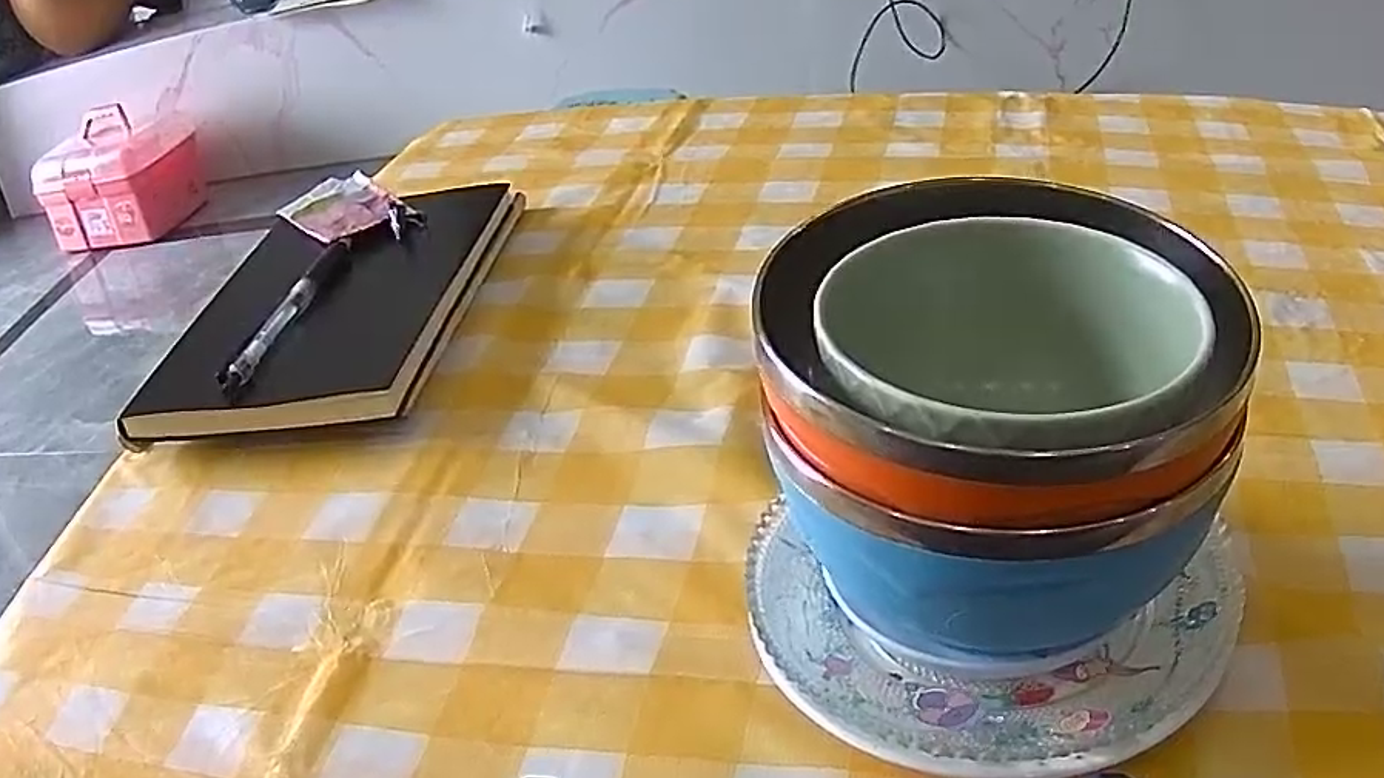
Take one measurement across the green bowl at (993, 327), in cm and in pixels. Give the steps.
Actual span ≈ 9.6 cm
Edges: (816, 332), (1213, 332)
Apparent span = 1213 − 816 = 397 px
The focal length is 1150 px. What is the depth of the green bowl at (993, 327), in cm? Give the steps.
Depth = focal length × actual span / apparent span = 1150 × 9.6 / 397 = 27.8 cm
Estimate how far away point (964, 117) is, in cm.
66.4
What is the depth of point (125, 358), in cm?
139.7
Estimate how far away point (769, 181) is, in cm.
60.6
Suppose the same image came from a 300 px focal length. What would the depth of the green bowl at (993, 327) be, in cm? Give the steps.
Depth = focal length × actual span / apparent span = 300 × 9.6 / 397 = 7.3 cm
